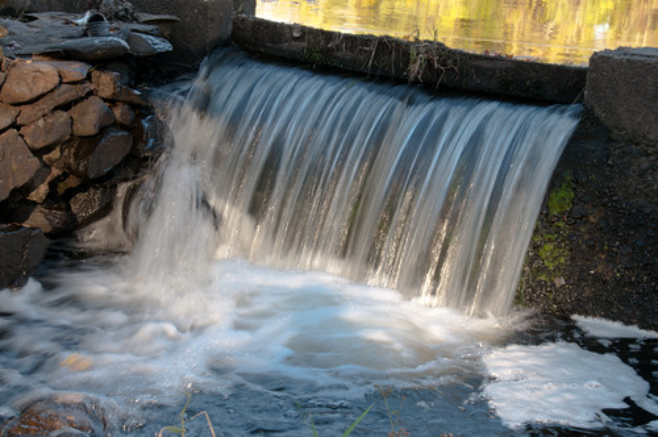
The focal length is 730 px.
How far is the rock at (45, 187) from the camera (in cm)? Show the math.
Edge pixels: (55, 167), (32, 201)
Actual size ≈ 33.0 cm
Size in the image = √((55 − 32)² + (201 − 167)²) = 41 px
Distance from the camera = focal length × actual size ÷ size in the image = 730 × 33.0 ÷ 41 = 587.6 cm
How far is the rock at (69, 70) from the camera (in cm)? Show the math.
Edge pixels: (50, 64), (90, 65)
Actual size ≈ 32.3 cm
Size in the image = √((90 − 50)² + (65 − 64)²) = 40 px
Distance from the camera = focal length × actual size ÷ size in the image = 730 × 32.3 ÷ 40 = 589.5 cm
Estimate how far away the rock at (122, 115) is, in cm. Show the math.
Edge pixels: (122, 103), (122, 126)
Actual size ≈ 19.3 cm
Size in the image = 126 − 103 = 23 px
Distance from the camera = focal length × actual size ÷ size in the image = 730 × 19.3 ÷ 23 = 612.6 cm
